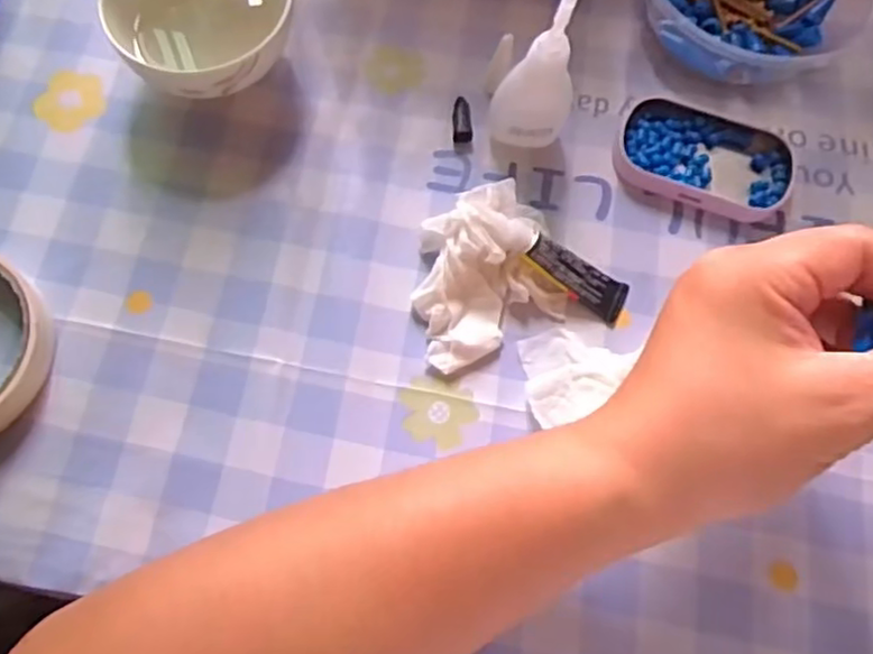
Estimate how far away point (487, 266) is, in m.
0.298
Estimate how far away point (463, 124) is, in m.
0.347
